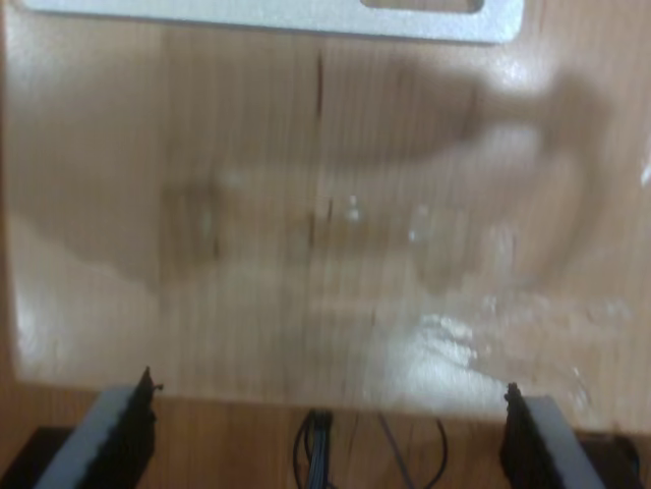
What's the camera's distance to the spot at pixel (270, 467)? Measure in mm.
About 844 millimeters
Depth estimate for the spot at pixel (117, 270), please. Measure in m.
About 0.185 meters
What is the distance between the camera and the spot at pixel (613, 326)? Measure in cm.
About 18.9 centimeters
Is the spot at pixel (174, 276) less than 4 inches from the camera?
No
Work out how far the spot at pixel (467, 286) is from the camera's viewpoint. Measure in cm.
About 18.6 centimeters
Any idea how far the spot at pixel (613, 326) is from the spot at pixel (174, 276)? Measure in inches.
About 5.2 inches
